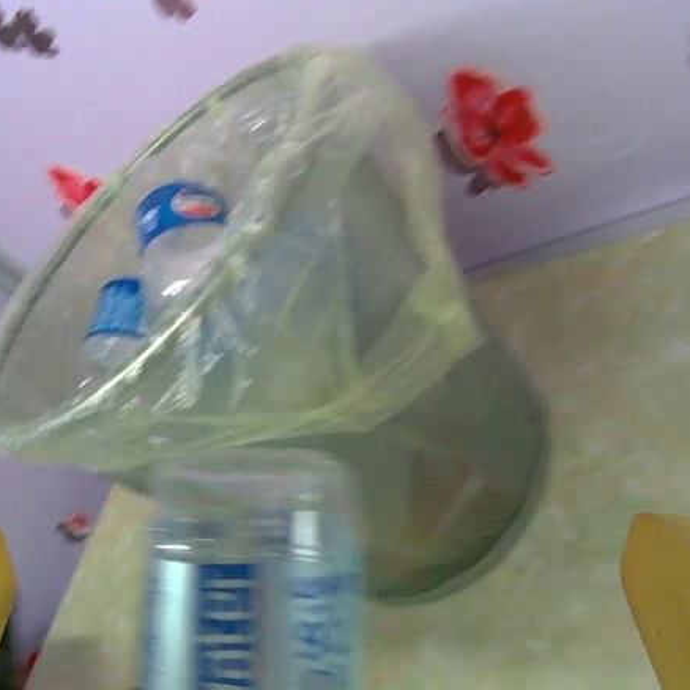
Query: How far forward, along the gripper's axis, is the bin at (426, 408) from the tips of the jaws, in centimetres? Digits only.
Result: 18.6
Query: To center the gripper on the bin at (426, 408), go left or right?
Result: right
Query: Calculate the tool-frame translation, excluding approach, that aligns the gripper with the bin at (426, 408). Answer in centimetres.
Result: right: 5.8; down: 9.8
